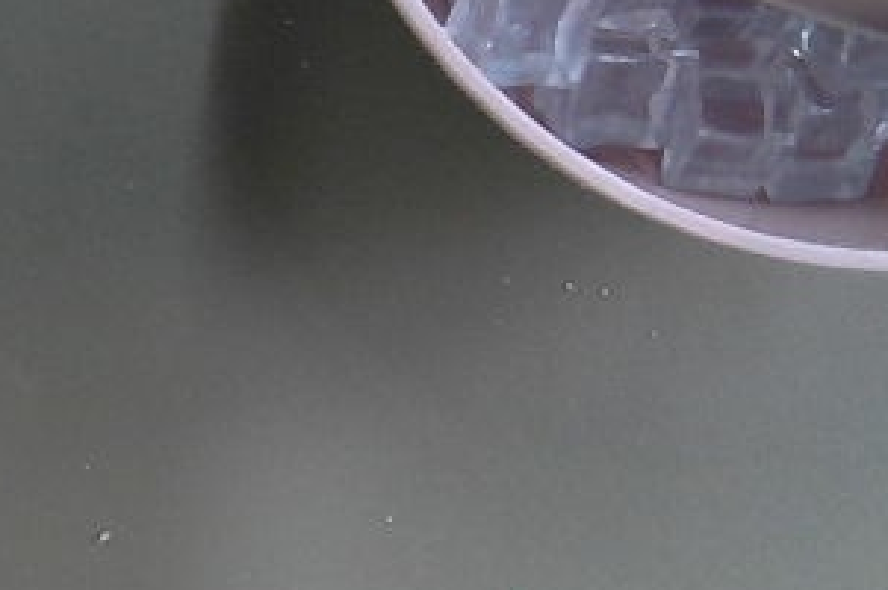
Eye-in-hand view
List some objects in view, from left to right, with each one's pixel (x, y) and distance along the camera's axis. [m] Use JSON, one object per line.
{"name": "clear plastic ice cube", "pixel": [623, 89], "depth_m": 0.263}
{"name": "clear plastic ice cube", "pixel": [724, 137], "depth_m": 0.266}
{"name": "clear plastic ice cube", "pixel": [833, 140], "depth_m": 0.267}

